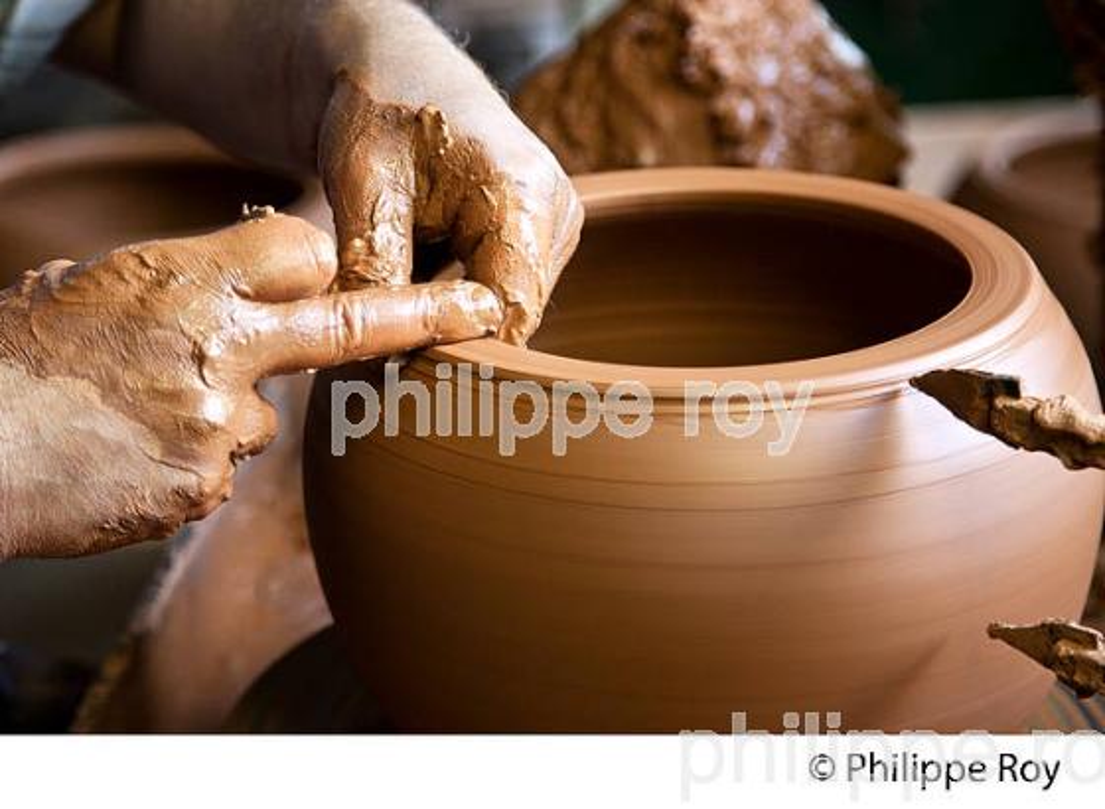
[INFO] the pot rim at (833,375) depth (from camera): 77.9 cm
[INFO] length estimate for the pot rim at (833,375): 21.0 cm
